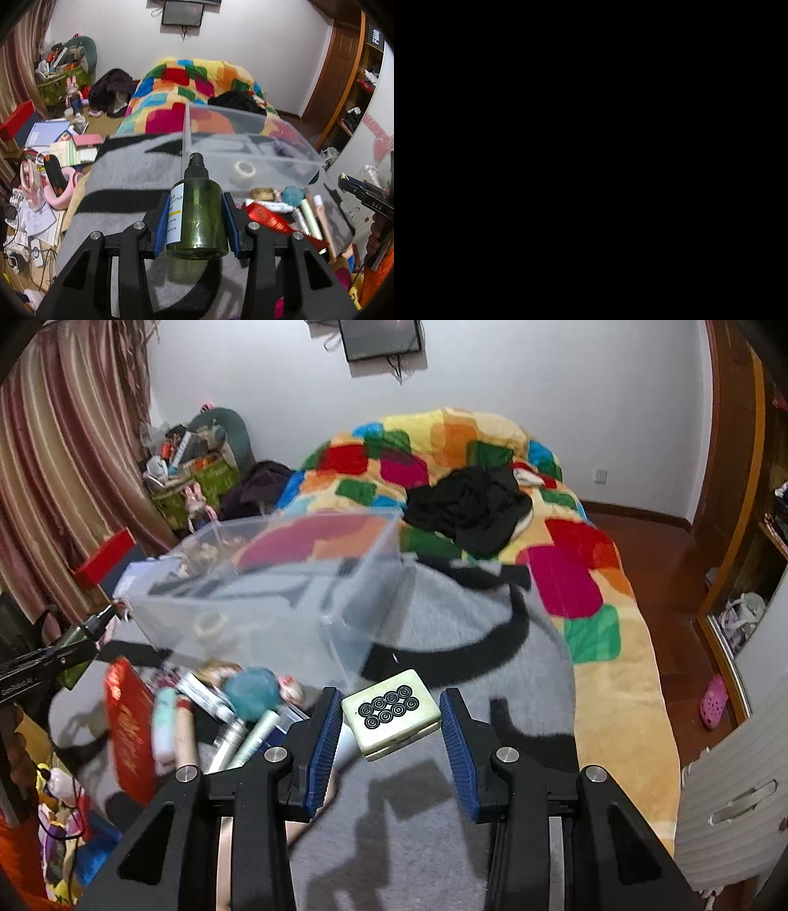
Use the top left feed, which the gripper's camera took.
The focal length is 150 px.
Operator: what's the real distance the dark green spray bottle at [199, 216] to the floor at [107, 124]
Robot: 33.5 inches.
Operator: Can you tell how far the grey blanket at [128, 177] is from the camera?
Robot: 8.3 inches.
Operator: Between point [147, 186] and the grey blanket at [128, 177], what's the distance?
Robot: 1.4 inches.
